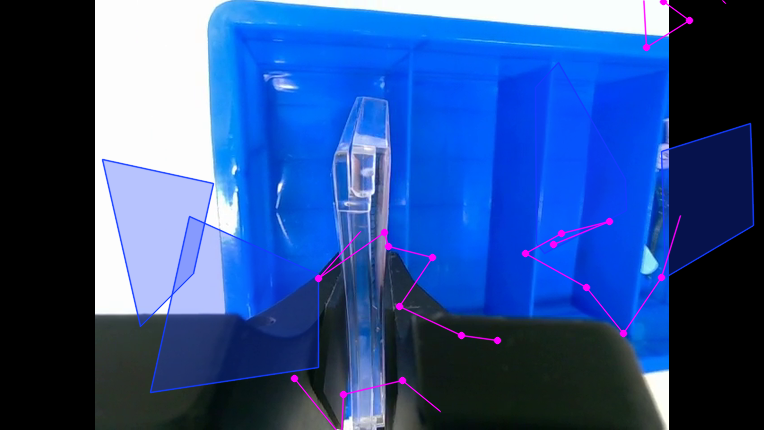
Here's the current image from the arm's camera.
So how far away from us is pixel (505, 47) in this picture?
17.0 centimeters
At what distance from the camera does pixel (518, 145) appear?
22.9 centimeters
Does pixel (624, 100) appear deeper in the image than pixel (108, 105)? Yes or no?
Yes
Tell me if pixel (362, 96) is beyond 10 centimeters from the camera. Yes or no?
Yes
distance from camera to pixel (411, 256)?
26.1 centimeters
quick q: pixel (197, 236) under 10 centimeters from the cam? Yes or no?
No
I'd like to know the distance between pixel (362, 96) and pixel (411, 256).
11.7 centimeters
